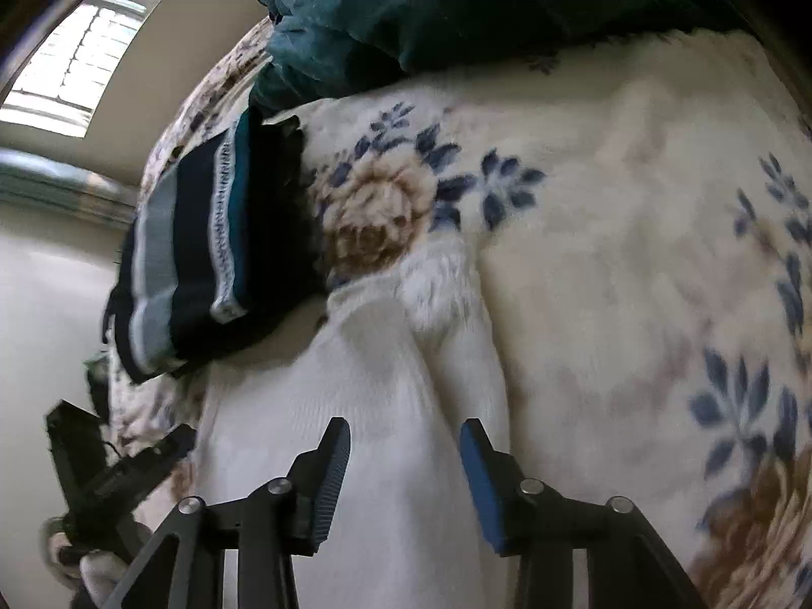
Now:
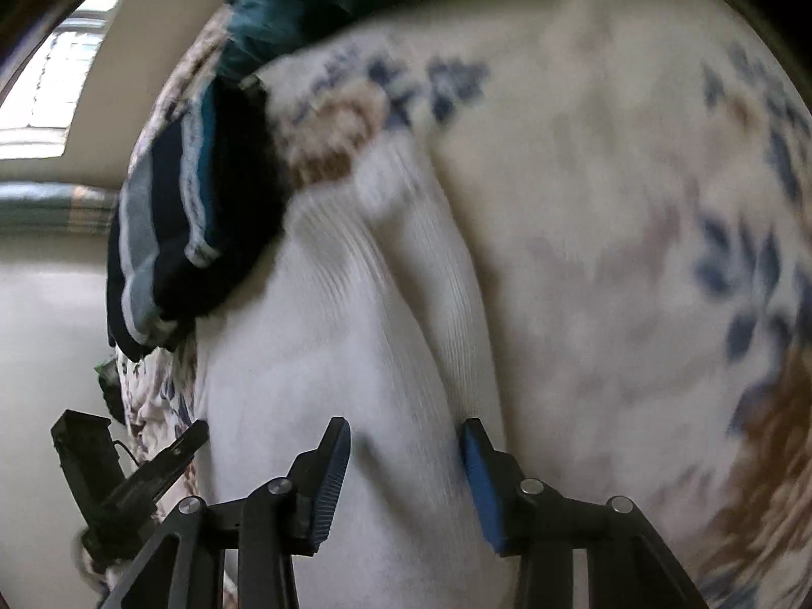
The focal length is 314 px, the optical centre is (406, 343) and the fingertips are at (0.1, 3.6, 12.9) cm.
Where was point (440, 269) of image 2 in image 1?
[477, 389]
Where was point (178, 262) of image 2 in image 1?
[200, 311]
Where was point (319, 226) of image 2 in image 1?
[368, 330]
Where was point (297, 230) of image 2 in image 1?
[343, 327]
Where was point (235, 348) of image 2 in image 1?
[253, 409]
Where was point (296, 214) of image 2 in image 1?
[343, 309]
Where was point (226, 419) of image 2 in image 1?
[238, 471]
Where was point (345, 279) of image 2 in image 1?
[389, 385]
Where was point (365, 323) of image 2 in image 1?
[406, 432]
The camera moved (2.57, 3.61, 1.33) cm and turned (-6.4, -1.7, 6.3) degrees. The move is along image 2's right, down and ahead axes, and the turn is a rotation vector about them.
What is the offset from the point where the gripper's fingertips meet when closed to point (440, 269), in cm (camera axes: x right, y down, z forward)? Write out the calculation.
Same point in image 1: (477, 389)
Lens distortion: small
Corrected for the turn = (477, 389) rotated by (6.4, 1.7, -6.3) degrees = (489, 345)
Shift in y = 345 − 269 = 76 px
Pixels from centre = 345 − 343 = 2 px
Depth = (focal length × move down − pixels from centre × move ahead) / shift = (314 × 3.61 − 2 × 1.33) / 76 = (1133.54 − 2.66) / 76 = 1130.88 / 76 = 14.9 cm
Right of the camera = (x − centre x) × depth / focal length = (440 − 406) × 14.9 / 314 = 1.6 cm
Down from the camera = (y − centre y) × depth / focal length = (269 − 343) × 14.9 / 314 = -3.5 cm
From the fingertips = (right, down, depth) − fingertips = (1.6, -3.5, 14.9) − (0.1, 3.6, 12.9) = (1.5, -7.1, 2.0) cm
Is that point where the fingertips would close? no
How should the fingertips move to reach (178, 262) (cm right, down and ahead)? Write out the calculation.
Same point in image 1: (200, 311)
Lens distortion: too large to triangulate
Depth ≈ 21.5 cm
Right of the camera ≈ -20.0 cm
Down from the camera ≈ -7.2 cm
From the fingertips = (right, down, depth) − fingertips = (-20.0, -7.2, 21.5) − (0.1, 3.6, 12.9) = (-20.1, -10.8, 8.6) cm
Is that point where the fingertips would close? no
